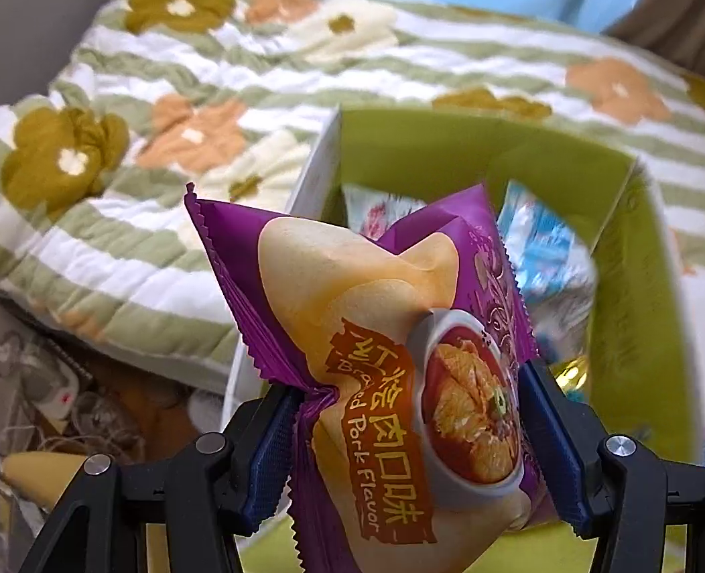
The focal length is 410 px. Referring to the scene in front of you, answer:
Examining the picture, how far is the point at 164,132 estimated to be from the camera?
0.718 meters

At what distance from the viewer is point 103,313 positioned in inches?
22.25

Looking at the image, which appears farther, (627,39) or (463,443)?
(627,39)

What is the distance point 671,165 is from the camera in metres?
0.663

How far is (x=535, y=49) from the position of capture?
0.838 m

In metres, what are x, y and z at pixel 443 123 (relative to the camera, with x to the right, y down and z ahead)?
(0.067, -0.124, 0.291)

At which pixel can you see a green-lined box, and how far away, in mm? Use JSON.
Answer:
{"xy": [639, 333], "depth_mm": 241}

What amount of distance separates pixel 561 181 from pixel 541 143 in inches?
1.56

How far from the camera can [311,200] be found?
0.892 ft

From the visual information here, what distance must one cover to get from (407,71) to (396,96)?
103 mm

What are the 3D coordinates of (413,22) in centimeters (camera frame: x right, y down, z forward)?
(13.2, -66.5, 88.4)

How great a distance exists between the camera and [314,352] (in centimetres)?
9.1

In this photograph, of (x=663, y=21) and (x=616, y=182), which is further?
(x=663, y=21)

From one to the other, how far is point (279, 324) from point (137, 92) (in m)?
0.858

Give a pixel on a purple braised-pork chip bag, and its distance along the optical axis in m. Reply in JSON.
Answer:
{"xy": [391, 387], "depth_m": 0.079}

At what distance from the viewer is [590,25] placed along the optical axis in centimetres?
108.8

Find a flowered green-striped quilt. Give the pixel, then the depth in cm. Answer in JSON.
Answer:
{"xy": [351, 51], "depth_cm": 84.4}

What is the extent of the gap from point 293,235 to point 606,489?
84 millimetres

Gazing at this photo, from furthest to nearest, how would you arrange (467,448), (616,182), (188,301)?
(188,301) > (616,182) > (467,448)

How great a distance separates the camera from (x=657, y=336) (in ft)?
0.723
